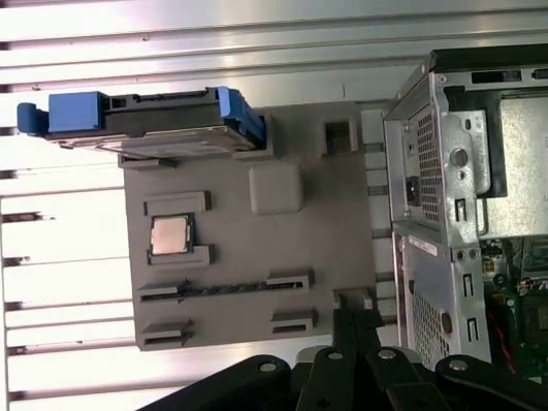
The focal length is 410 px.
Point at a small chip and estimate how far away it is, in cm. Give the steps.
Position in the image: (170, 231)
Edge pixels: (151, 235), (189, 235)
Size in pixels = 189 − 151 = 38 px
Actual size ≈ 3.4 cm
Distance = focal length × actual size ÷ size in pixels = 410 × 3.4 ÷ 38 = 36.7 cm
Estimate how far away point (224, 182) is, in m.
0.367
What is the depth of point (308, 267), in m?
0.367
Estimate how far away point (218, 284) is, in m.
0.364
